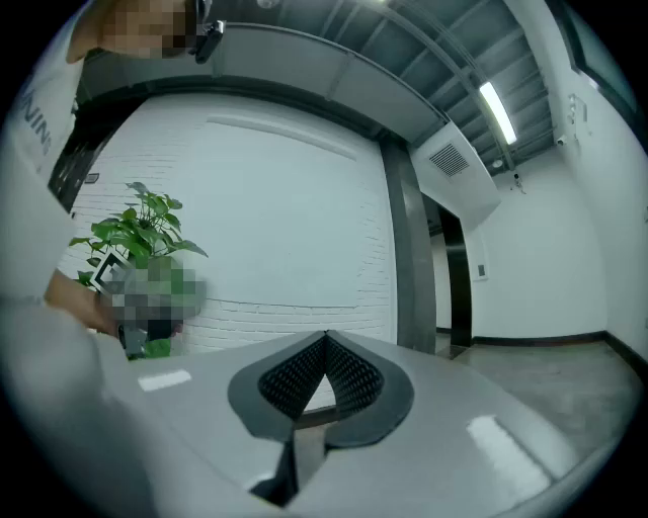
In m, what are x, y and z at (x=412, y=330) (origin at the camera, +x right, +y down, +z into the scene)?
(0.752, 0.627, 1.150)

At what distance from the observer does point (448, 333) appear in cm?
285.4

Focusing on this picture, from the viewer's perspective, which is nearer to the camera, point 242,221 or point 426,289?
point 242,221

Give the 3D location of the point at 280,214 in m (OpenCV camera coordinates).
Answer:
(-0.339, -0.328, 1.117)

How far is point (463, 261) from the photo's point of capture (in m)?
2.520

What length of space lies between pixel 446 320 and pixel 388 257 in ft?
10.221

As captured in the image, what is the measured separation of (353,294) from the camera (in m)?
1.225

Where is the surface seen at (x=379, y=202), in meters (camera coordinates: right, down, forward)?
(0.587, -0.605, 1.573)

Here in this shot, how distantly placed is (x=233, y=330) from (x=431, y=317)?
5.475ft

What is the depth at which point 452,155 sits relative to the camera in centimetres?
136.9

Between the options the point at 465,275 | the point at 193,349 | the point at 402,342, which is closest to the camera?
the point at 193,349

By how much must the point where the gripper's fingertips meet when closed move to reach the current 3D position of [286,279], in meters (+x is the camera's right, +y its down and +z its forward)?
(-0.269, 0.099, 0.935)

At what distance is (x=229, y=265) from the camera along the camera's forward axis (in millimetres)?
913

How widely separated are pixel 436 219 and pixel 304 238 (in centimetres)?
314.7

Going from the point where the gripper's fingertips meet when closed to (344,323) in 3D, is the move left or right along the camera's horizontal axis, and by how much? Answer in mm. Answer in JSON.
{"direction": "right", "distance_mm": 158}

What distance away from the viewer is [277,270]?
1032 mm

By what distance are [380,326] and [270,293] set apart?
0.979 m

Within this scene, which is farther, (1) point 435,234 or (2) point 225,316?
(1) point 435,234

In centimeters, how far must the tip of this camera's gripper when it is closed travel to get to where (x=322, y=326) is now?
107.0

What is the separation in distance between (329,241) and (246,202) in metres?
0.708

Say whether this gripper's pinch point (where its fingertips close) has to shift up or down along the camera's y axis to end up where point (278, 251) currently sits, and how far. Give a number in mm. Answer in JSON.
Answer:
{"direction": "up", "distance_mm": 100}

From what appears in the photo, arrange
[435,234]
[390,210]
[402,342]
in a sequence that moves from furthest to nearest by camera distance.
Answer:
[435,234] > [390,210] > [402,342]

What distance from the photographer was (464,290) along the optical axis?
2.438 meters

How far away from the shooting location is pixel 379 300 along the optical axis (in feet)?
4.319

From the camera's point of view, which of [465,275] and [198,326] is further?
[465,275]

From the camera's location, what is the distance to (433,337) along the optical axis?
47.87 inches

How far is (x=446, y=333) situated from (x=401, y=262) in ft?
10.407
